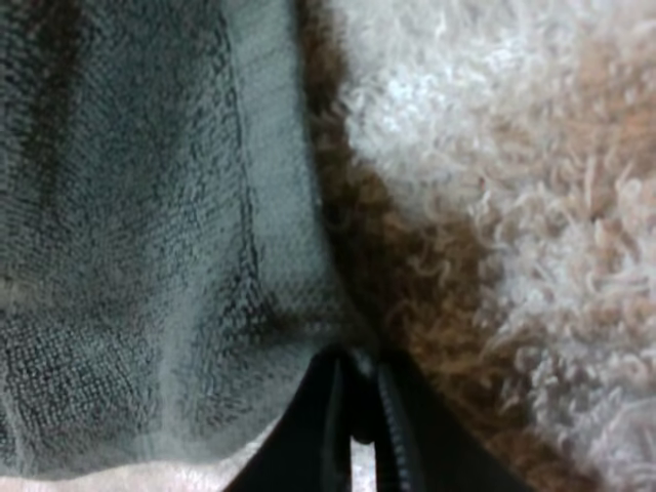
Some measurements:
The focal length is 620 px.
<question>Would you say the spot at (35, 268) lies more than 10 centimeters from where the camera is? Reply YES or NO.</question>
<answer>YES.</answer>
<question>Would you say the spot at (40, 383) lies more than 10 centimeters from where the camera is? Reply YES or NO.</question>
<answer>YES.</answer>
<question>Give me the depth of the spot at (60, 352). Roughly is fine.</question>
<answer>17 centimeters.</answer>
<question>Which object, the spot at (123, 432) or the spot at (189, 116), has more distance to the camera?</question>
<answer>The spot at (123, 432).</answer>
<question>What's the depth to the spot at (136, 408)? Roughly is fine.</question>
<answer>17 centimeters.</answer>
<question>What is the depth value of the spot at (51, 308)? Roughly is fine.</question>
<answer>17 centimeters.</answer>
